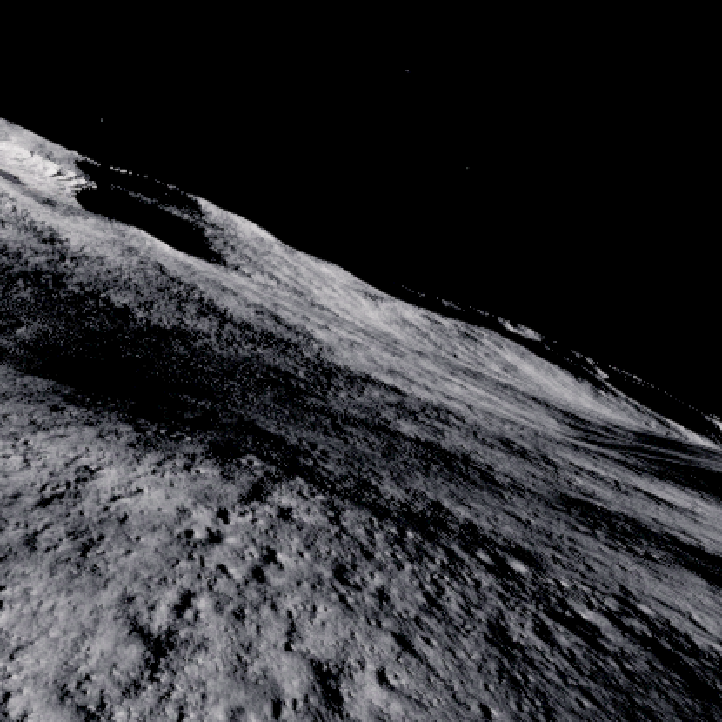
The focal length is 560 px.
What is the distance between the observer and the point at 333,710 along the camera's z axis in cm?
1008

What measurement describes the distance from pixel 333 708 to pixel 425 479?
73.2 ft

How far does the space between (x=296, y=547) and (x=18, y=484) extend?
26.3ft

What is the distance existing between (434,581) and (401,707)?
6927 millimetres

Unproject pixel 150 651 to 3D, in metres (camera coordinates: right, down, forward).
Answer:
(-3.64, 5.11, 10.28)

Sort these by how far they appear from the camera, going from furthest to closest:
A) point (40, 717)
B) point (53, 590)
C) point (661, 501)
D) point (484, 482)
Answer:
point (661, 501)
point (484, 482)
point (53, 590)
point (40, 717)

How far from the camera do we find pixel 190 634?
1117 cm

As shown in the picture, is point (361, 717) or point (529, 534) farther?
point (529, 534)

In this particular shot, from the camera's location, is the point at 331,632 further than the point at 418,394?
No

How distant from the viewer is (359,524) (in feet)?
69.6

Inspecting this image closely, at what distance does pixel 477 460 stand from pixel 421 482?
1251 centimetres

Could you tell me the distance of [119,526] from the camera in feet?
50.3

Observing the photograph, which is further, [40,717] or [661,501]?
[661,501]

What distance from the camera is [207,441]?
2921 cm

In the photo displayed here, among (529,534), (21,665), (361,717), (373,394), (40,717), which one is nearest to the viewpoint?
(40,717)

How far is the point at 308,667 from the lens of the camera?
11.2 meters

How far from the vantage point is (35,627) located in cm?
1006

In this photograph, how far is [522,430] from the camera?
72.1 metres

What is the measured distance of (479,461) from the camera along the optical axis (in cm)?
4173

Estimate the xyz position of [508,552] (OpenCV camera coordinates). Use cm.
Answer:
(607, 775, 2244)

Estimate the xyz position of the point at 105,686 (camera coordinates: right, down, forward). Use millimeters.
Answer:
(-3893, 5022, 9094)

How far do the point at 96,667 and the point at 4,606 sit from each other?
2281mm

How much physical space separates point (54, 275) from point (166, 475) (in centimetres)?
6552
